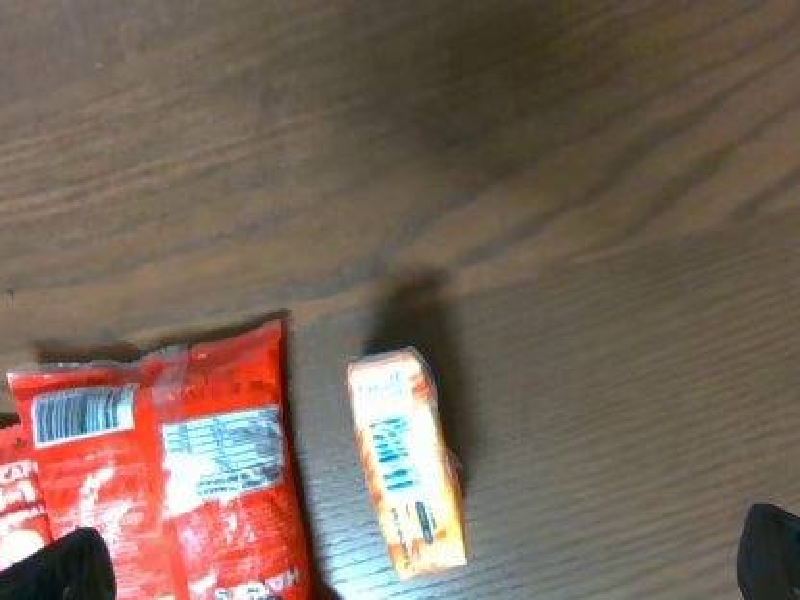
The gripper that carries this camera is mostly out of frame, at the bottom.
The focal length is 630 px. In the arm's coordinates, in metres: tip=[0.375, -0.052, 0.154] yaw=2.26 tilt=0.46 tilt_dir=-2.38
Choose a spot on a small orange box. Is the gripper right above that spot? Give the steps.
Small orange box: at (404, 454)
Where the gripper would land: (423, 458)
Offset right in the image ≈ -0.007 m
Offset up in the image ≈ 0.002 m
Image right, in the arm's axes = (cos(yaw), sin(yaw)) = (cos(2.26), sin(2.26)) = (-0.636, 0.772)
Image up, in the arm's axes = (-sin(yaw), cos(yaw)) = (-0.772, -0.636)
Move = offset right · image right + offset up · image up = -0.007 · (-0.636, 0.772) + 0.002 · (-0.772, -0.636) = (0.003, -0.007) m
Goal = tip + move = (0.375, -0.052) + (0.003, -0.007) = (0.378, -0.059) m
Length of the move = √(0.003² + (-0.007)²) = 0.008 m
Lined up (within 0.02 m)? 0.008 < 0.02, so yes
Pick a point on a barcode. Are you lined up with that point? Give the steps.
Barcode: at (75, 414)
Where the gripper would land: (423, 458)
Offset right in the image ≈ -0.134 m
Offset up in the image ≈ 0.011 m
Image right, in the arm's axes = (cos(yaw), sin(yaw)) = (cos(2.26), sin(2.26)) = (-0.636, 0.772)
Image up, in the arm's axes = (-sin(yaw), cos(yaw)) = (-0.772, -0.636)
Move = offset right · image right + offset up · image up = -0.134 · (-0.636, 0.772) + 0.011 · (-0.772, -0.636) = (0.077, -0.110) m
Goal = tip + move = (0.375, -0.052) + (0.077, -0.110) = (0.452, -0.162) m
Length of the move = √(0.077² + (-0.110)²) = 0.134 m
Lined up (within 0.02 m)? 0.134 ≥ 0.02, so no
